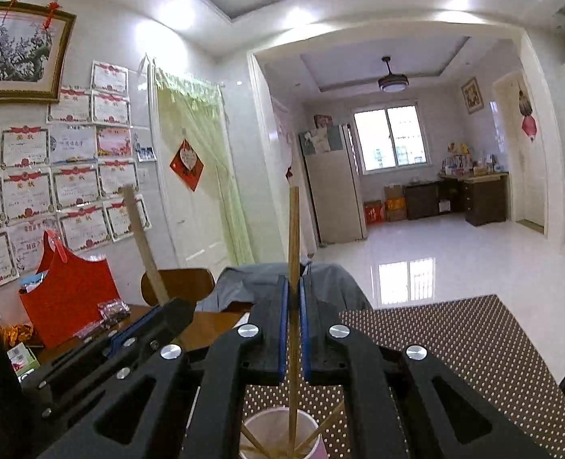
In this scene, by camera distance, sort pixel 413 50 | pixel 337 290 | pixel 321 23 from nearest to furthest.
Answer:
pixel 337 290, pixel 321 23, pixel 413 50

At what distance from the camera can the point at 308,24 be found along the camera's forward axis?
71.01 inches

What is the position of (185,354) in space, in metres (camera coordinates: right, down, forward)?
(-0.030, 0.039, 0.066)

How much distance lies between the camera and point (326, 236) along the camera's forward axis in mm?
3764

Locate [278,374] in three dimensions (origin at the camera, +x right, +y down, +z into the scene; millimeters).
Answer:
(-1, 41, 62)

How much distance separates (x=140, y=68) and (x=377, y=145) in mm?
4276

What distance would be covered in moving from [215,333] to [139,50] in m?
1.781

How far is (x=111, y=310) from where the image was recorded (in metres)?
0.725

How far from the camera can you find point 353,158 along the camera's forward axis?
3434mm

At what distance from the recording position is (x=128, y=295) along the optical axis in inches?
42.18

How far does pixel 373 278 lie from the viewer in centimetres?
236.4

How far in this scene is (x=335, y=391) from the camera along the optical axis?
33.2cm

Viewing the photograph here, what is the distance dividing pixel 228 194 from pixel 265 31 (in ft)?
5.454

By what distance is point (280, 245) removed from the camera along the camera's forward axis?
2.380m

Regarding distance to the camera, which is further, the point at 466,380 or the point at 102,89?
the point at 102,89

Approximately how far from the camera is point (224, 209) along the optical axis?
2.287 metres

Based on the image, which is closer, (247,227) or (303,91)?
(247,227)

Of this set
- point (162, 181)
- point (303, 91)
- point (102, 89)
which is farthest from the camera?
point (303, 91)

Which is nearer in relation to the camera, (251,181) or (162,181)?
(162,181)

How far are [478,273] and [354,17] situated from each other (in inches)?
105.74

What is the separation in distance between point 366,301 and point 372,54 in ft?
11.669

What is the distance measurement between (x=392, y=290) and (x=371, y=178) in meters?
3.024

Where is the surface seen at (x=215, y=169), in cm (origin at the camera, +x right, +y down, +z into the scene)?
(-62.0, -54.5, 220.1)
